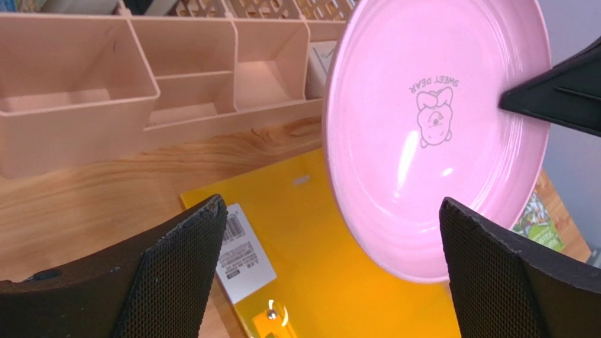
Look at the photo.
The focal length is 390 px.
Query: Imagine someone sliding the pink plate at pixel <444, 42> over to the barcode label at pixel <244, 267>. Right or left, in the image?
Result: left
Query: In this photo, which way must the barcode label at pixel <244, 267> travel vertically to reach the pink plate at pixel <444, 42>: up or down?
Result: up
